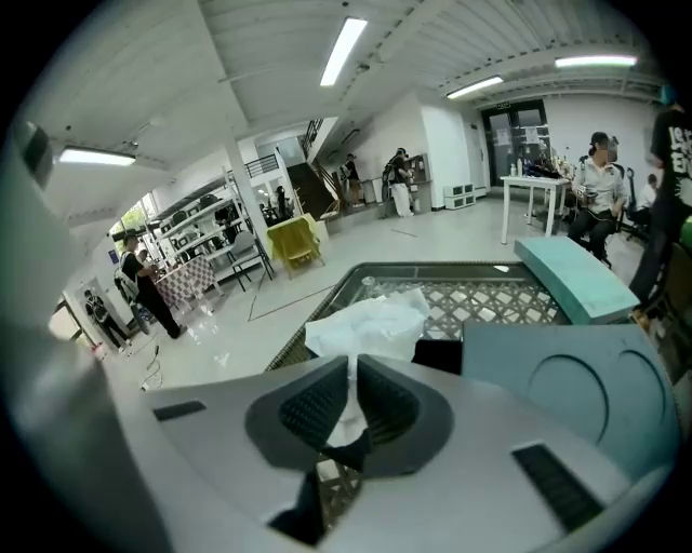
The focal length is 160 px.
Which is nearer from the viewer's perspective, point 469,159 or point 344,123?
point 469,159

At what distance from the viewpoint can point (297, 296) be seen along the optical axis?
1.73 m

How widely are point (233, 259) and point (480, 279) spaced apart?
2916 millimetres

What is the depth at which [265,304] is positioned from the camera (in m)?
1.77

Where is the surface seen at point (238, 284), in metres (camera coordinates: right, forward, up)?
(-2.029, 2.631, -0.154)

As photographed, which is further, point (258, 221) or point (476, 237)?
point (258, 221)

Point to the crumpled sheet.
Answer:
[368, 321]

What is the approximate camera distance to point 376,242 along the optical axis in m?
2.55

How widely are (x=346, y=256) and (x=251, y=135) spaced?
10.882ft

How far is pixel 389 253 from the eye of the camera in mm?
2085

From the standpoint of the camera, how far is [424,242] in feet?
6.91

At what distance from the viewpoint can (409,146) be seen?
312.4 cm

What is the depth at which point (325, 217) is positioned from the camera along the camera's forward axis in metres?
3.48

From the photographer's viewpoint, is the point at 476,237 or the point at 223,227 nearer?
the point at 476,237

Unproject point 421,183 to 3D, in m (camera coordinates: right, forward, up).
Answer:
(1.535, 3.121, 2.026)

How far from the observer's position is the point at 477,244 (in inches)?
66.16

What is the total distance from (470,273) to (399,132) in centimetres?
459.0

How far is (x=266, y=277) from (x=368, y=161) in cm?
477.5
